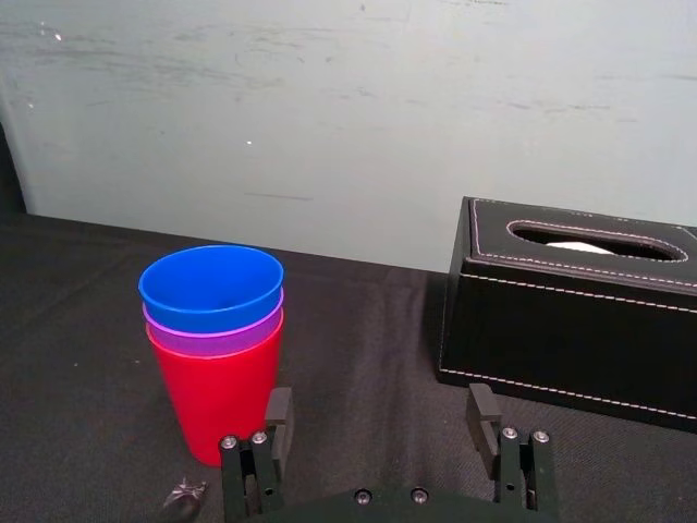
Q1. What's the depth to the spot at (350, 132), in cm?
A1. roughly 67.7 cm

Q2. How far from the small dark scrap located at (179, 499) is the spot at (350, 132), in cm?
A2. roughly 57.8 cm

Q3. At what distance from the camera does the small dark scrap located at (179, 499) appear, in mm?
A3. roughly 206 mm

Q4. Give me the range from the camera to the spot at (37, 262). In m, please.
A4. roughly 0.404 m

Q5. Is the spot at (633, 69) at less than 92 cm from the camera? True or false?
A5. true

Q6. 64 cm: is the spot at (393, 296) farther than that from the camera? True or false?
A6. false

